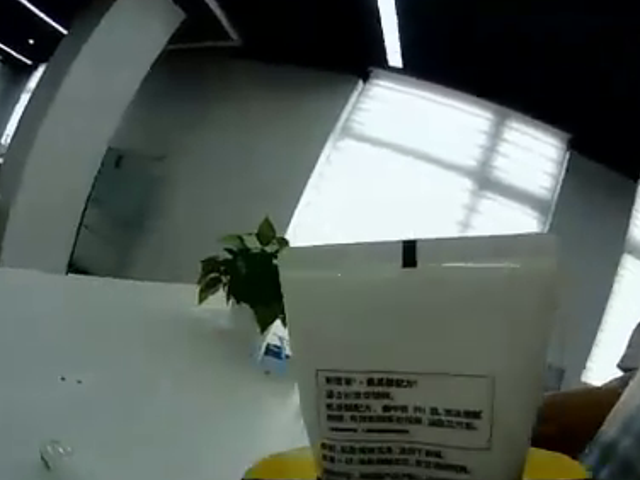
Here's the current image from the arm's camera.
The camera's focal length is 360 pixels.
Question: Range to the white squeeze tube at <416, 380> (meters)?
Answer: 0.06 meters.

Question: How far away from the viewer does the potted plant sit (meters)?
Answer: 1.03 meters.

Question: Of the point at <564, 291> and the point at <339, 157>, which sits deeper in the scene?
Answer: The point at <339, 157>.

